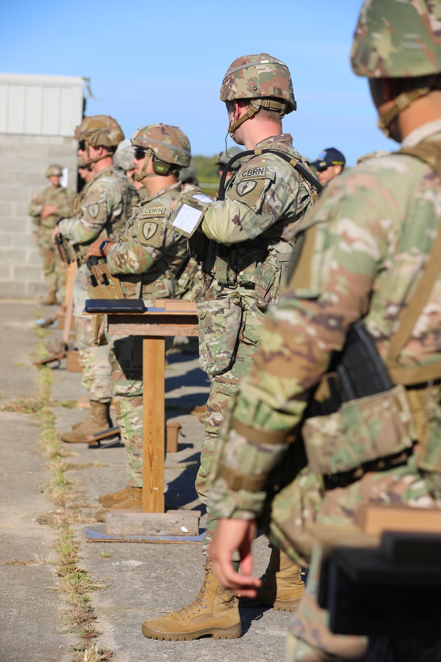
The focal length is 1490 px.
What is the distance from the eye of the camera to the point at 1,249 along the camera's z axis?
32500 mm

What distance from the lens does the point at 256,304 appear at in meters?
6.84

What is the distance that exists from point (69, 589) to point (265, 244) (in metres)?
1.91

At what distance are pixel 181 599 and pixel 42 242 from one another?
24070 millimetres

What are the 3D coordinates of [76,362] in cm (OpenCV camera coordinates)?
(-176, 39, 1823)

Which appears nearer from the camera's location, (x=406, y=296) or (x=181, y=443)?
(x=406, y=296)

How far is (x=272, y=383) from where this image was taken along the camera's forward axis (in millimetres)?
3145

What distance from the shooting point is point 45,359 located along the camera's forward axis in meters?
18.5

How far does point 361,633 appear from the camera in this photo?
113 inches

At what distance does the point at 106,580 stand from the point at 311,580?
428 centimetres

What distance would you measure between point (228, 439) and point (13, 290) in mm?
29600

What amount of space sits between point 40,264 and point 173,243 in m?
23.4

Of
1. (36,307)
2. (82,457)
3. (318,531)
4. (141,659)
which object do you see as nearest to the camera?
(318,531)

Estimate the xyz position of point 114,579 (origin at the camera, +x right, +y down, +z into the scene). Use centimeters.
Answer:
(-53, 124, 747)

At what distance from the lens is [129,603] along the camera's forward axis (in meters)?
6.95

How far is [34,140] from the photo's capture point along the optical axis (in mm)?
32219

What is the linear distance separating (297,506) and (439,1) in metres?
1.18

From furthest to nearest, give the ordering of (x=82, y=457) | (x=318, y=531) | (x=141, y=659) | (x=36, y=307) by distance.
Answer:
1. (x=36, y=307)
2. (x=82, y=457)
3. (x=141, y=659)
4. (x=318, y=531)

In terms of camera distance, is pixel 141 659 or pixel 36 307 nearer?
pixel 141 659

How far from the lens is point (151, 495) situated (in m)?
8.57

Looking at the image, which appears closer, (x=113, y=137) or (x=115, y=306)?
(x=115, y=306)

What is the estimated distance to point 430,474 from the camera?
3078 millimetres

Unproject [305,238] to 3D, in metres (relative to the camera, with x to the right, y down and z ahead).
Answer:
(0.19, -0.20, 3.29)
